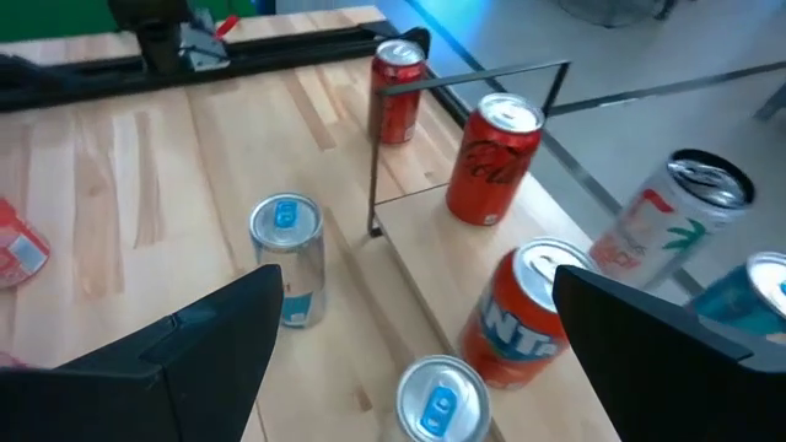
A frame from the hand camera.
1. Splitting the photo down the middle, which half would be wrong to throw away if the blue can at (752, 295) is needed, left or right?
Right
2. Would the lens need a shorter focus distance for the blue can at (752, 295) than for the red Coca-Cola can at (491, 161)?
Yes
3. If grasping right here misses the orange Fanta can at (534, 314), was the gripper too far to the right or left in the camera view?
Left
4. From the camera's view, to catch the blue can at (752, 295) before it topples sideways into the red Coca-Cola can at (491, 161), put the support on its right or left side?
Left
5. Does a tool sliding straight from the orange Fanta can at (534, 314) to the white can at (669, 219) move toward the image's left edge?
No
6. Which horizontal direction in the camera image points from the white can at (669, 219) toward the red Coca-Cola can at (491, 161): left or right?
Left
